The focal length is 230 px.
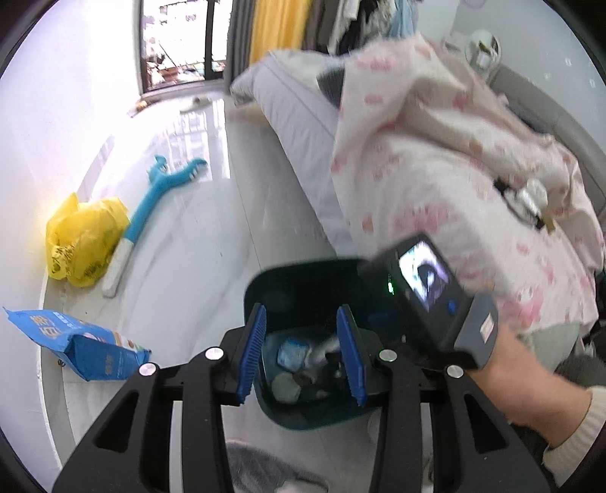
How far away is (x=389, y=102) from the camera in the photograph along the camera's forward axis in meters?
0.266

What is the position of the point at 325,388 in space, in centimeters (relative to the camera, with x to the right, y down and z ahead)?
(5.5, 31.6, 47.0)

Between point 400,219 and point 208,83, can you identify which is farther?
point 208,83

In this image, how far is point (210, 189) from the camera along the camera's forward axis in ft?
2.604

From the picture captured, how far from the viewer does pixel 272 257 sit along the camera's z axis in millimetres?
669

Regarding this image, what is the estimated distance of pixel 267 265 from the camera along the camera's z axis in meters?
0.650

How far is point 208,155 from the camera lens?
91.7 cm

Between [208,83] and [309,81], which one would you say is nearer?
[309,81]

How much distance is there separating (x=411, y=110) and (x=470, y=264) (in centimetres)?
24.5

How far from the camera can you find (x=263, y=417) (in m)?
0.424

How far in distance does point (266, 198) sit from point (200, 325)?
0.480m

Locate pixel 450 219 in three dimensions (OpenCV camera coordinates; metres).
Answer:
(0.179, -0.039, 0.238)

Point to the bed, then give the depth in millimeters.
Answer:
[436, 159], 275 millimeters

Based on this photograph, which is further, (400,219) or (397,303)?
(400,219)

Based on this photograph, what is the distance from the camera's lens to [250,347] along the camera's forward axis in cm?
8.9

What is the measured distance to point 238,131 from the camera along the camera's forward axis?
1.074 meters

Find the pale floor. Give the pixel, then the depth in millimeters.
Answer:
[212,227], 698 millimeters

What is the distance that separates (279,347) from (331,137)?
47.3cm

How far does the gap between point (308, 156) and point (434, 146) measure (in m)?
0.289
